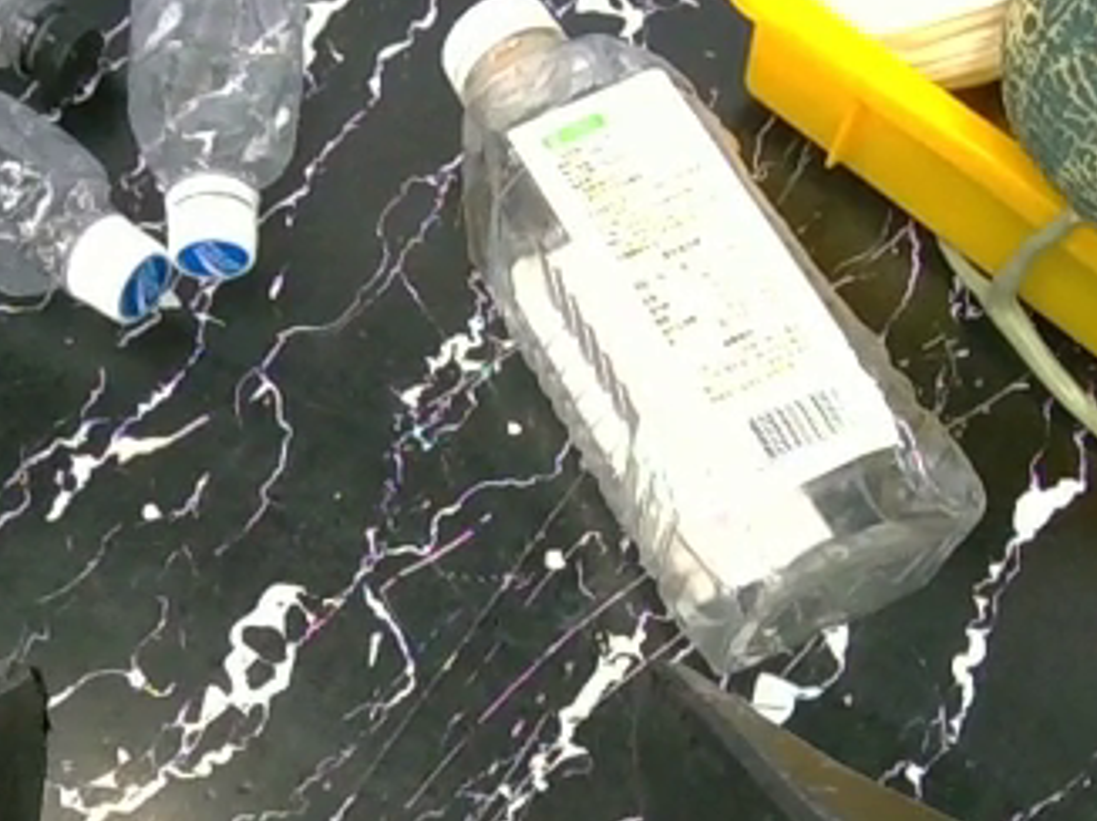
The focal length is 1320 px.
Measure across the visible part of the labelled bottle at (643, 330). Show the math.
Real size ≈ 8.8 cm
Edge pixels: (550, 393), (788, 234)
Size in pixels = √((788 - 550)² + (393 - 234)²) = 286 px
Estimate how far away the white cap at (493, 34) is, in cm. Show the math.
Real size ≈ 3.7 cm
Edge pixels: (446, 67), (540, 2)
Size in pixels = √((540 - 446)² + (67 - 2)²) = 114 px
Depth = focal length · real size / size in pixels = 1320 · 3.7 / 114 = 42.8 cm
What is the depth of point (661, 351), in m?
0.359
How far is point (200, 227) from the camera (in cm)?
43.7
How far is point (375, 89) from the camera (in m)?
0.502
